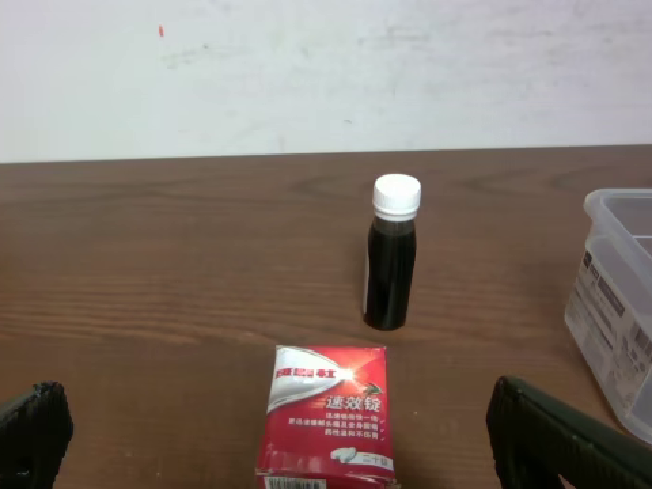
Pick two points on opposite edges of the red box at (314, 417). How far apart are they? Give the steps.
Actual span: about 5.6 cm
Edge pixels: (268, 417), (387, 417)
Span in pixels = 387 - 268 = 119 px
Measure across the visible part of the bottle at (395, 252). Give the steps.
Actual span: about 3.1 cm
Edge pixels: (367, 249), (414, 254)
Span in pixels = sqrt((414 - 367)^2 + (254 - 249)^2) = 47 px
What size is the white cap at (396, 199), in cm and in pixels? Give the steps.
Actual span: about 2.9 cm
Edge pixels: (396, 174), (396, 220)
Span in pixels = 220 - 174 = 46 px
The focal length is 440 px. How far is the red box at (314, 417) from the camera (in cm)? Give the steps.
Depth = focal length * actual span / span in pixels = 440 * 5.6 / 119 = 20.7 cm
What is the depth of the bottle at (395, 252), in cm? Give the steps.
Depth = focal length * actual span / span in pixels = 440 * 3.1 / 47 = 29.0 cm
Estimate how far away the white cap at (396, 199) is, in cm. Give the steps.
Depth = focal length * actual span / span in pixels = 440 * 2.9 / 46 = 27.7 cm
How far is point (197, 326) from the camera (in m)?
0.35
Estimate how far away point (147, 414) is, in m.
0.28
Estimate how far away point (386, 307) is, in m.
0.32
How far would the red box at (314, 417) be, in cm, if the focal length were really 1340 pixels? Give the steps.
Depth = focal length * actual span / span in pixels = 1340 * 5.6 / 119 = 63.1 cm
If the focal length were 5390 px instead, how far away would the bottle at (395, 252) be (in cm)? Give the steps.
Depth = focal length * actual span / span in pixels = 5390 * 3.1 / 47 = 355.5 cm
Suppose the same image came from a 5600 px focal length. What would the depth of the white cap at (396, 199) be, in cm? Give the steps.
Depth = focal length * actual span / span in pixels = 5600 * 2.9 / 46 = 353.0 cm
